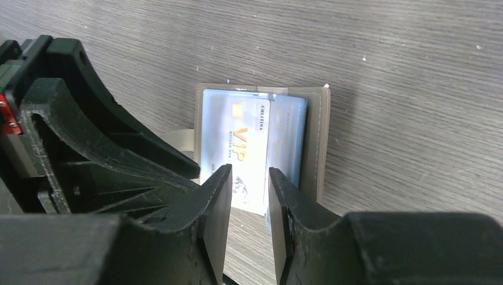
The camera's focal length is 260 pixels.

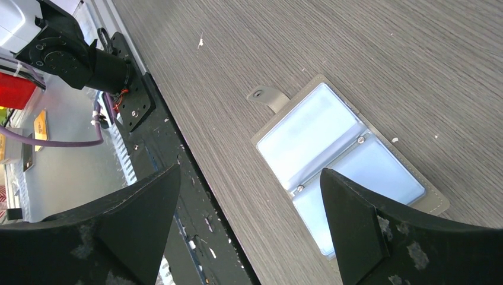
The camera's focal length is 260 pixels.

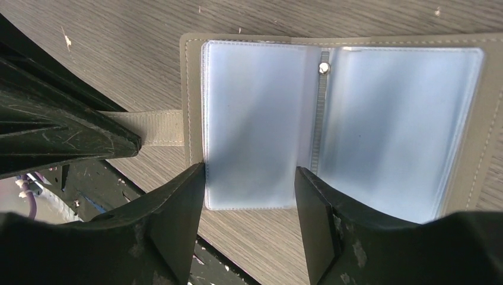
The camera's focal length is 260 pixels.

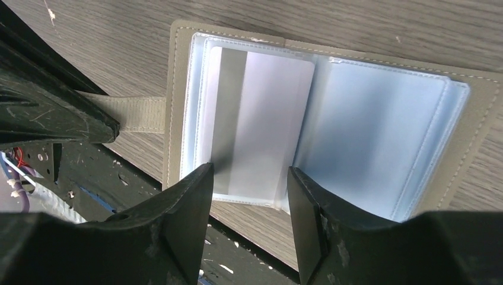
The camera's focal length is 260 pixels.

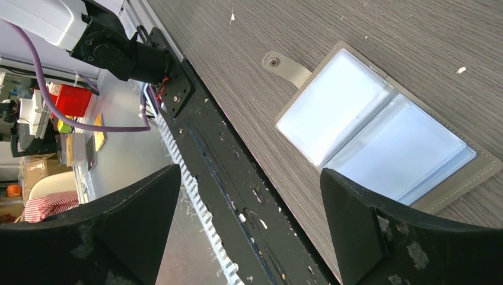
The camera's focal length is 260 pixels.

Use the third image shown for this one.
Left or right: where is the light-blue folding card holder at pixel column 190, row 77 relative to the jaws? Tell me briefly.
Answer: Should be left.
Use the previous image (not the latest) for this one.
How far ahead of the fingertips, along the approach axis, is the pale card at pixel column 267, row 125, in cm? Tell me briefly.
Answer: Roughly 1.4 centimetres ahead of the tips.
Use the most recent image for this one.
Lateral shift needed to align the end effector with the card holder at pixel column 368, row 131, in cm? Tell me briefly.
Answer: Maybe 10.0 centimetres to the right.
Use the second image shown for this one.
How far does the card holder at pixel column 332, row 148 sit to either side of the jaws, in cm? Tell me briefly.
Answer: Should be 7.5 centimetres to the right.
